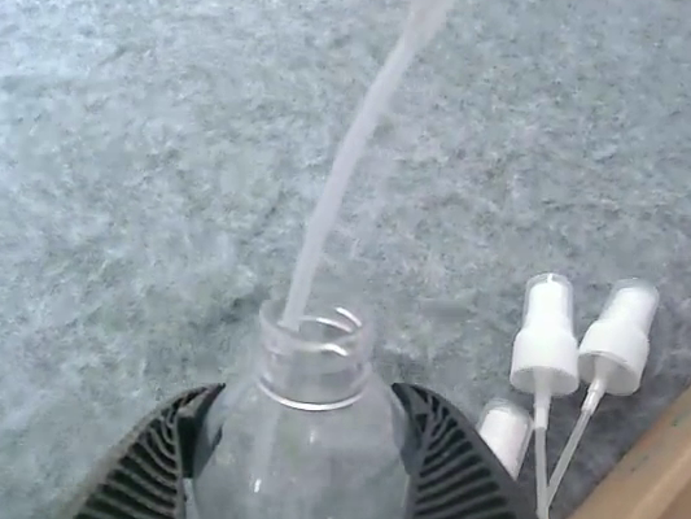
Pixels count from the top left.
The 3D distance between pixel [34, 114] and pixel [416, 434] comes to 8.5 inches.
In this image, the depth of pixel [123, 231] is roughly 8.8 inches.
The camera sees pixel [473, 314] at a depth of 8.8 inches.
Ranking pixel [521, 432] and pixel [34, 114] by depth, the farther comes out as pixel [34, 114].
